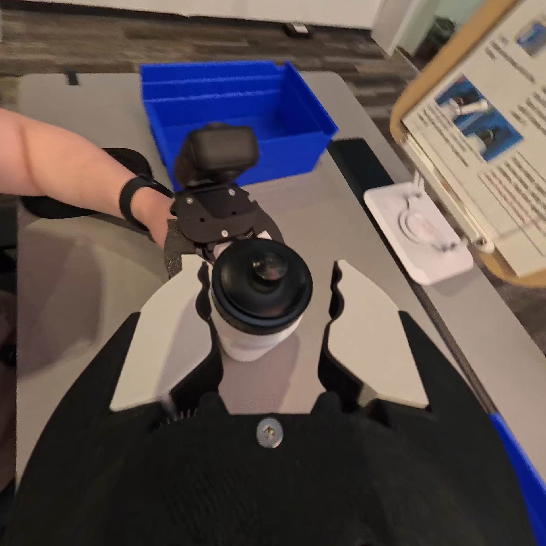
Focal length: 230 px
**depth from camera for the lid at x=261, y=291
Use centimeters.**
14.1

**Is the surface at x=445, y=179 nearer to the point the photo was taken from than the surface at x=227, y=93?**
yes

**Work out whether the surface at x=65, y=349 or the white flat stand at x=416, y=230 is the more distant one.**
white flat stand at x=416, y=230

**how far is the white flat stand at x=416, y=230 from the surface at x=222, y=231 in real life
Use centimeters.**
42.1

